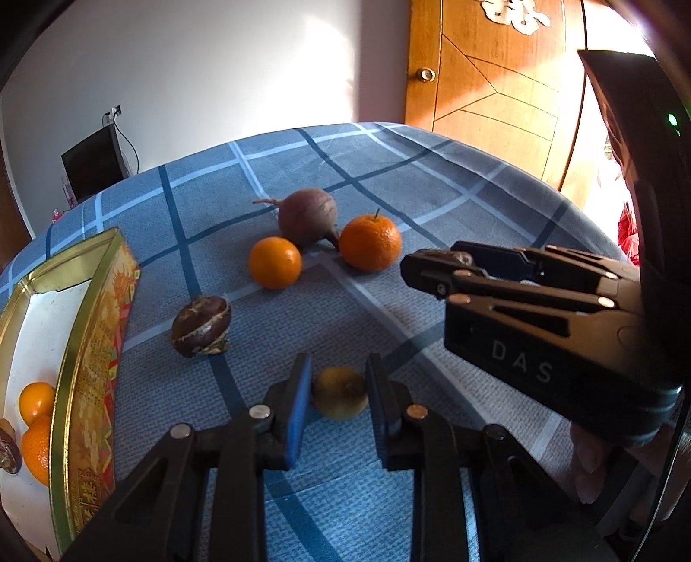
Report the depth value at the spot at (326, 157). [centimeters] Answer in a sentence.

In this image, the depth of the spot at (326, 157) is roughly 32.3 centimeters.

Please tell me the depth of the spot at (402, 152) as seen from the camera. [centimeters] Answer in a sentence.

Looking through the camera, the spot at (402, 152) is about 34.1 centimeters away.

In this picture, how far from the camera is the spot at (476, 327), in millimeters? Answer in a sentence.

Seen from the camera, the spot at (476, 327) lies at a depth of 70 millimeters.

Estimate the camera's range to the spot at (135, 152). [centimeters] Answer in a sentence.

The camera sees the spot at (135, 152) at a depth of 109.3 centimeters.

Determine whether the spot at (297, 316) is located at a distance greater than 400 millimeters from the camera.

No.

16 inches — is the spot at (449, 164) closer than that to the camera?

Yes.

